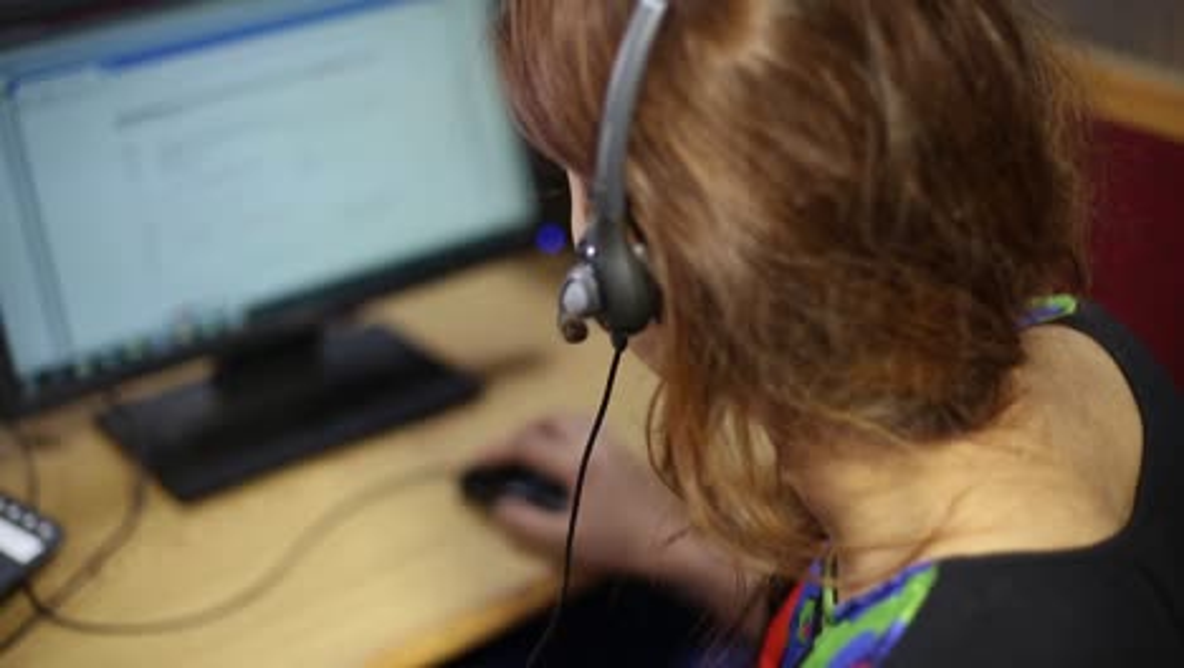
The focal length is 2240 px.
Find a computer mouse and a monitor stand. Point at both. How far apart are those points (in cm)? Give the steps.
Computer mouse: pixel (512, 487), depth ≈ 150.7 cm
Monitor stand: pixel (282, 408), depth ≈ 161.4 cm
Difference in the image plane ≈ 17.7 cm
Depth difference = 161.4 - 150.7 = 10.7 cm
Distance = √(difference in the image plane² + depth difference²) = √(17.7² + 10.7²) = 20.7 cm
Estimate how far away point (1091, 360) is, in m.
1.322
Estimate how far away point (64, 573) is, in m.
1.468
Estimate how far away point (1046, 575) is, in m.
1.162
